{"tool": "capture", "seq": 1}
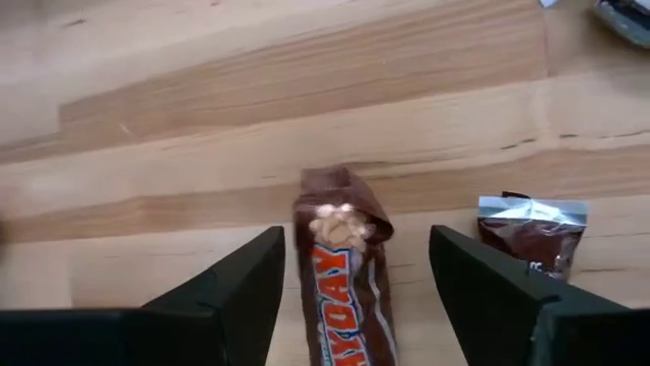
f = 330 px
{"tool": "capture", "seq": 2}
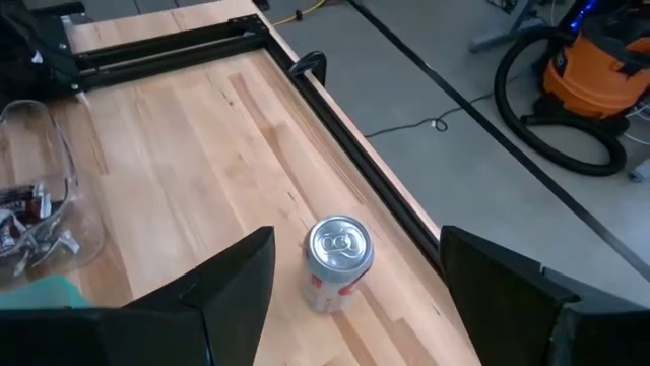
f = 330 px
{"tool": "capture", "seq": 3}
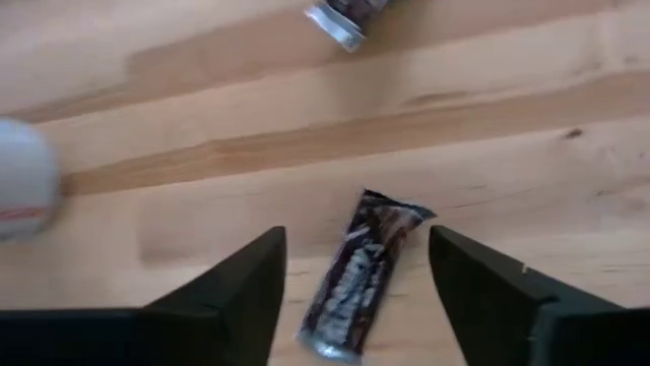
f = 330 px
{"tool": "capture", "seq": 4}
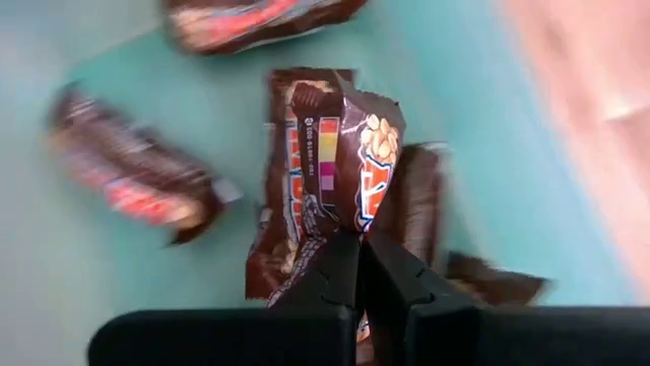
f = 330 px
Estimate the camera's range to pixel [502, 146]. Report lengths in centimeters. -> 14.9 cm.
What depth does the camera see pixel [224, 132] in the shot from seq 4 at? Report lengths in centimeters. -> 15.8 cm.
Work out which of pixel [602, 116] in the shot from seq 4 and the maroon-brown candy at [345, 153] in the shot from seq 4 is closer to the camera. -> The maroon-brown candy at [345, 153] in the shot from seq 4.
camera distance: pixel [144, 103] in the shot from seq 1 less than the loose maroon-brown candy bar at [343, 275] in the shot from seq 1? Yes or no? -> No.
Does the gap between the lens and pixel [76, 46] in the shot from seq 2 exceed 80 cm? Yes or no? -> No.
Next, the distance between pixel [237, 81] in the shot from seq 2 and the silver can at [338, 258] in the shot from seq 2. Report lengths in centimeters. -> 41.0 cm.
